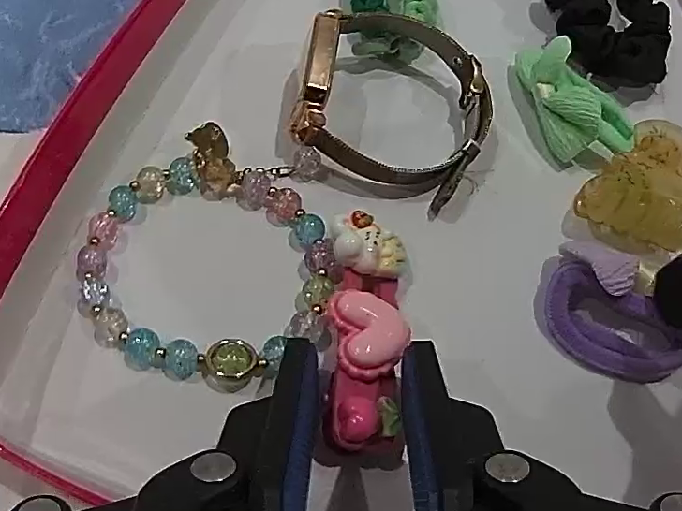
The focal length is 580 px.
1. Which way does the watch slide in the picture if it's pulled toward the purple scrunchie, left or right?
Right
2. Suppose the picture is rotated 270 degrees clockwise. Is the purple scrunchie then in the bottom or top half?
Top
